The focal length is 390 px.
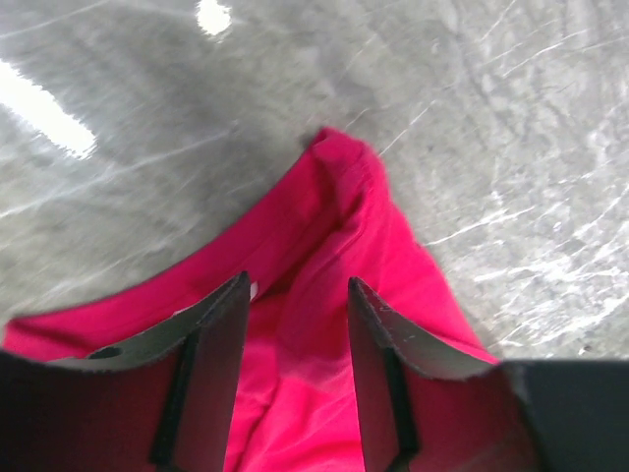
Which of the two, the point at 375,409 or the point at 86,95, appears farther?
the point at 86,95

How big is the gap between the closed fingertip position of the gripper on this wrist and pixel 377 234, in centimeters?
5.7

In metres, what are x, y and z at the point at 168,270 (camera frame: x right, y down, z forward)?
(-0.066, 0.015, 0.174)

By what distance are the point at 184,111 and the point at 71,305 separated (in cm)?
9.9

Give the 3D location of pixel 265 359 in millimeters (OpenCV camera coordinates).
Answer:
(-25, 65, 207)

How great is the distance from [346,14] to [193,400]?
0.143m

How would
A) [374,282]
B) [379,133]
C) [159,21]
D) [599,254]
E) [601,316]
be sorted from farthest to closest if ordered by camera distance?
[601,316] > [599,254] > [374,282] > [379,133] > [159,21]

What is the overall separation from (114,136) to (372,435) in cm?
13.2

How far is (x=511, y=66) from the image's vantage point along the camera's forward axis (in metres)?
0.184

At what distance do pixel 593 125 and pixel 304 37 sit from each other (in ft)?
0.599

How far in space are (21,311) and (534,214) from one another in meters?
0.279

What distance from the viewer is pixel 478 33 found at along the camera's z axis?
0.170 meters

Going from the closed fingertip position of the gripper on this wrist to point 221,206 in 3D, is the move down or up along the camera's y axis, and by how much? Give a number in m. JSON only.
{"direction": "up", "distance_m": 0.031}

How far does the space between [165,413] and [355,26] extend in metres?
0.148

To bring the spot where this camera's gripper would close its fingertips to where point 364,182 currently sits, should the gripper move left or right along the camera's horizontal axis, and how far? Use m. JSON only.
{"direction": "right", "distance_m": 0.029}

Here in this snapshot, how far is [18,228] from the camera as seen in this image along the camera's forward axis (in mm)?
145

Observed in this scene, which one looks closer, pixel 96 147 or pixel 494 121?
pixel 96 147

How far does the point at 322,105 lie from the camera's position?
162 mm

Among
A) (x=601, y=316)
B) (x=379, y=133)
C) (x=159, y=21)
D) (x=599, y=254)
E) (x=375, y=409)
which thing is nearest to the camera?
(x=375, y=409)

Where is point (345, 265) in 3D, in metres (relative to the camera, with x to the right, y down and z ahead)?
(0.015, 0.013, 0.182)

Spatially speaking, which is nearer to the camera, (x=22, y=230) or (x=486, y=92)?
(x=22, y=230)

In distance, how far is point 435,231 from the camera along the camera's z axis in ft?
0.720

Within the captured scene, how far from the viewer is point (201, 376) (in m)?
0.088

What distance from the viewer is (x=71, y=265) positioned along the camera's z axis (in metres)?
0.159

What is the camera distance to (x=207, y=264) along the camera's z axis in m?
0.176

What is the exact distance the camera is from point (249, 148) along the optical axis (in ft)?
0.526

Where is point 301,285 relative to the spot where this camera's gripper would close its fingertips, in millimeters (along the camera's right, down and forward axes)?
(0, 5, 35)
